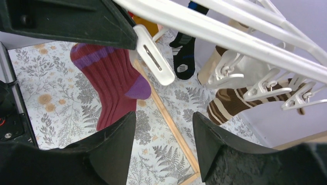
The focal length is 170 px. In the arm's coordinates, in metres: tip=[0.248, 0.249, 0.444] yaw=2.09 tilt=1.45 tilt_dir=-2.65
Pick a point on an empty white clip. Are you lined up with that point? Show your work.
Empty white clip: at (154, 58)
Going straight down, the gripper lands at: (131, 176)
Gap right in the image ≈ -0.016 m, ignoring height (the point only appears right of the landing spot because of the viewpoint)
Gap up in the image ≈ 0.031 m
Image right, in the arm's axes = (cos(yaw), sin(yaw)) = (cos(2.09), sin(2.09)) = (-0.496, 0.868)
Image up, in the arm's axes = (-sin(yaw), cos(yaw)) = (-0.868, -0.496)
Move = gap right × image right + gap up × image up = -0.016 × (-0.496, 0.868) + 0.031 × (-0.868, -0.496) = (-0.019, -0.029) m
Goal = tip + move = (0.248, 0.249) + (-0.019, -0.029) = (0.229, 0.220) m
Distance to move = √((-0.019)² + (-0.029)²) = 0.035 m
Lined up (within 0.02 m)? 0.035 ≥ 0.02, so no
